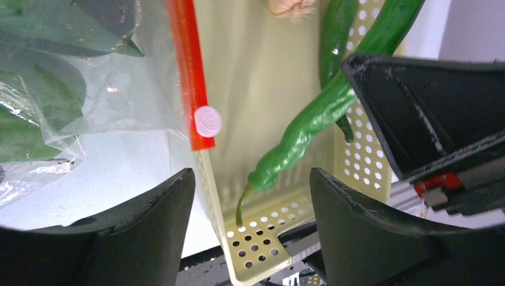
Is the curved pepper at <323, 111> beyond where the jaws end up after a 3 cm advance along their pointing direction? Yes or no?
Yes
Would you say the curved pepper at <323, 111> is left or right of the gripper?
Right
